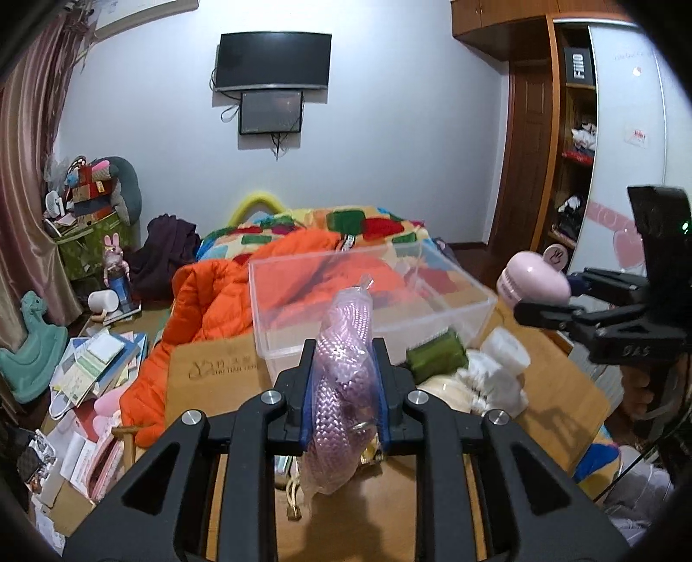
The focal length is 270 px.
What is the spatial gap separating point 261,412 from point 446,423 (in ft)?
0.180

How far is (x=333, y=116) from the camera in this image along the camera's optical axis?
1563 millimetres

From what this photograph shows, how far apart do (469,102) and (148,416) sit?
266.1 centimetres

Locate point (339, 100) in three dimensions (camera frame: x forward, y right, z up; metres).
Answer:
(1.510, -0.045, 1.218)

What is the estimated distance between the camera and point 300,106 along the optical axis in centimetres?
140.7

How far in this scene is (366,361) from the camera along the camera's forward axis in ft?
0.327

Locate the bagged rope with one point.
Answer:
(344, 359)

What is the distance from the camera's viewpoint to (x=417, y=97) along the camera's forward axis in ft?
5.352

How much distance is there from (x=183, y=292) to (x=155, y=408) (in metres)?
0.213

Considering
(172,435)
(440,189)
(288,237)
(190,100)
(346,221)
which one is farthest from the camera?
(440,189)

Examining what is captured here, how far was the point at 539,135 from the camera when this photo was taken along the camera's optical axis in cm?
154.3

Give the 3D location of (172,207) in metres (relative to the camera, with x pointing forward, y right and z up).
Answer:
(1.475, -1.176, 0.488)

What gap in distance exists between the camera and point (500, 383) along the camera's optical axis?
20.1 centimetres

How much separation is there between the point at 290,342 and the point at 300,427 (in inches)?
9.42

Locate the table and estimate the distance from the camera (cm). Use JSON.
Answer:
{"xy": [208, 389], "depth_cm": 23.1}

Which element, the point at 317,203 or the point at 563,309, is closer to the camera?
the point at 563,309

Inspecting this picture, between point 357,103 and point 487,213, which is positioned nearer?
point 357,103

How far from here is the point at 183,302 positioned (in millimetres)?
416

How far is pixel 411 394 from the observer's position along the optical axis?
80mm
